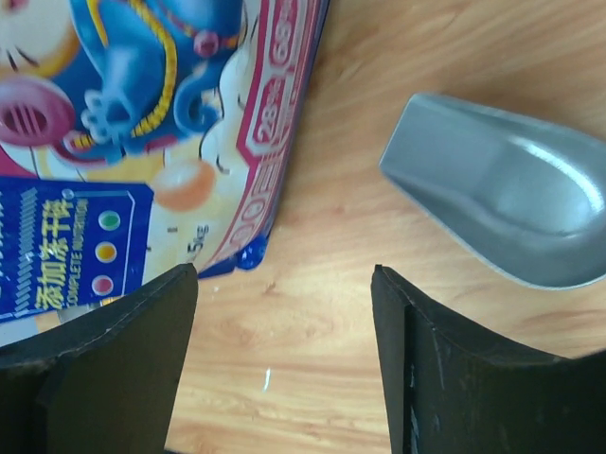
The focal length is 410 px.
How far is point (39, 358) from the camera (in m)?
0.066
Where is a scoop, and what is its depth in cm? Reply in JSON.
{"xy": [531, 189], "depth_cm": 23.8}
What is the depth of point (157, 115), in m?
0.208
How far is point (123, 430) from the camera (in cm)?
8.9
